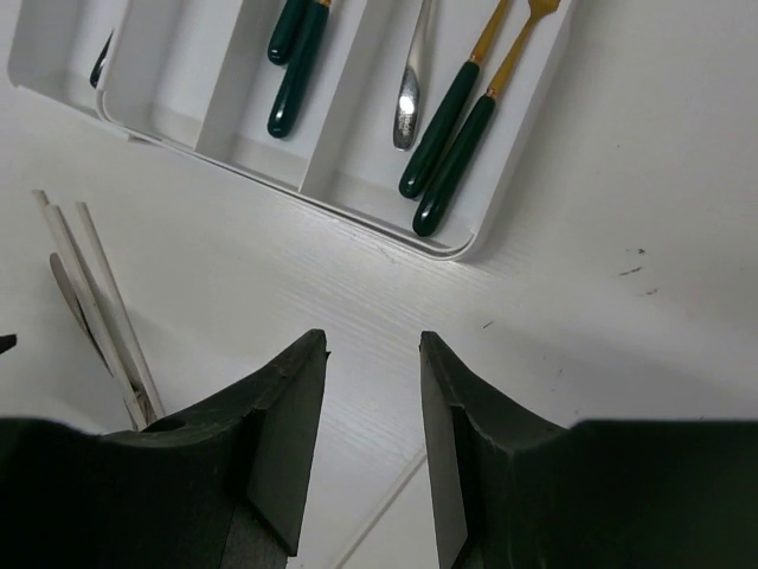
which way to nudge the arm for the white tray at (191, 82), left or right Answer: Left.
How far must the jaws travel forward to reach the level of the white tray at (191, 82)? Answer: Around 23.6 centimeters.
